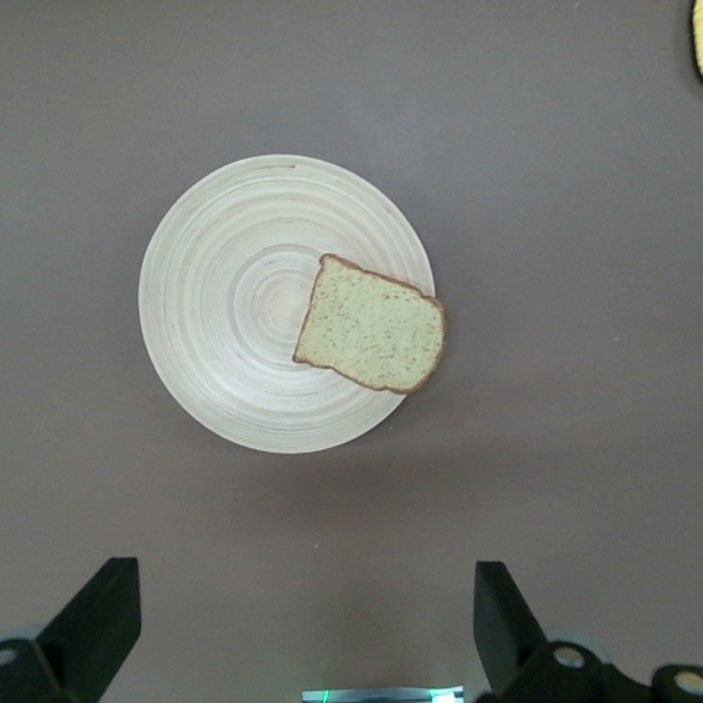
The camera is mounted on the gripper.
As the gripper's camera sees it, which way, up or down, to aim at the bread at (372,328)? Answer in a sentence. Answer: It has to go up to point at the bread at (372,328).
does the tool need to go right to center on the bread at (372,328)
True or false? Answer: true
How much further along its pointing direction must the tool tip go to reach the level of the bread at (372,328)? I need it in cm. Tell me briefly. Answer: 39.8 cm along the approach axis.
